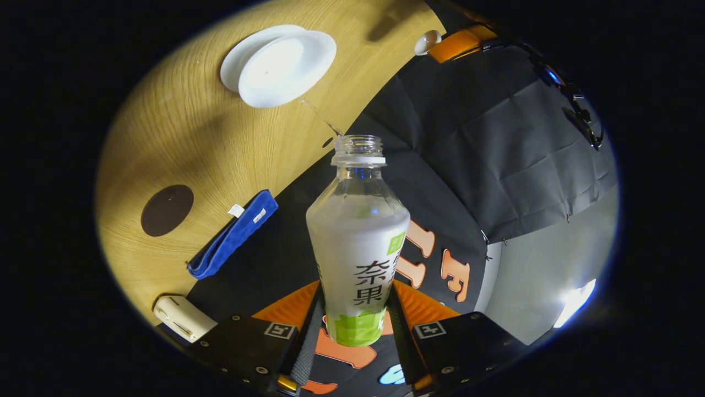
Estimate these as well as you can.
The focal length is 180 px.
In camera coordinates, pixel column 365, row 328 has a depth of 0.11 m.
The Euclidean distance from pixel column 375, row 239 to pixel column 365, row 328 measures 0.10 m.
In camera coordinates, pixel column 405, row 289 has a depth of 0.11 m.
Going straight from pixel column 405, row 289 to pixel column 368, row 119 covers 0.75 m.
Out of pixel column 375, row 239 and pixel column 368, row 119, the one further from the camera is pixel column 368, row 119.
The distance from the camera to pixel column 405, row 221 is 0.09 m.
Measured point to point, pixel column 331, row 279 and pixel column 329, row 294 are 0.02 m apart.
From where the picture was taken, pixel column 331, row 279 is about 0.10 m away.
